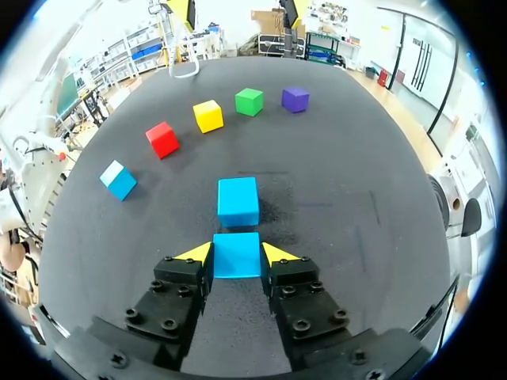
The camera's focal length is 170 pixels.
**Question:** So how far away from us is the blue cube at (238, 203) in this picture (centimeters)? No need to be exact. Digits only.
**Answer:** 12

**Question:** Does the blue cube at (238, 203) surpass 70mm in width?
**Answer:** no

